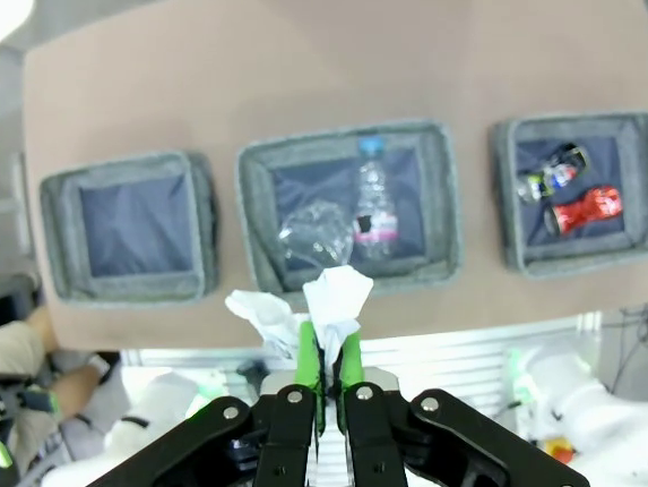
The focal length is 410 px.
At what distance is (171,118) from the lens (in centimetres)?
60.9

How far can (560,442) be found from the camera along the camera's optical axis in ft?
2.35

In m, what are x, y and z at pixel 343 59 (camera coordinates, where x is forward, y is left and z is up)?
(0.577, -0.030, 0.273)

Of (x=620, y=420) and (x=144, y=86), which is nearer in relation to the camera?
(x=620, y=420)

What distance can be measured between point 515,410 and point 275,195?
64.6 centimetres

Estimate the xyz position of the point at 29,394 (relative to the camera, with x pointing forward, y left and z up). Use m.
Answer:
(0.336, 0.306, -0.159)

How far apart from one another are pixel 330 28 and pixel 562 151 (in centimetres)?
39.3

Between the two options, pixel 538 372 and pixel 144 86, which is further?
pixel 538 372

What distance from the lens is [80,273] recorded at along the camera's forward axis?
0.65 m

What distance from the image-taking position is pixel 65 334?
68.7 centimetres

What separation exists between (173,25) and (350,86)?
31.0 cm

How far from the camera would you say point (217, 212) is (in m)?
0.62

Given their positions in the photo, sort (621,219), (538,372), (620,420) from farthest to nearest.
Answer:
(538,372), (621,219), (620,420)

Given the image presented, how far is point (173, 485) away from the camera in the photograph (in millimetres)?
82

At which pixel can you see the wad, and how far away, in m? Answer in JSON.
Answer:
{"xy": [333, 295], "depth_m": 0.150}

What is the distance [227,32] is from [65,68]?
32.3cm

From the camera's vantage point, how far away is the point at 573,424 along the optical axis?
1.832 feet

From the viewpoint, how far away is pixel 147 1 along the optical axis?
1436 millimetres
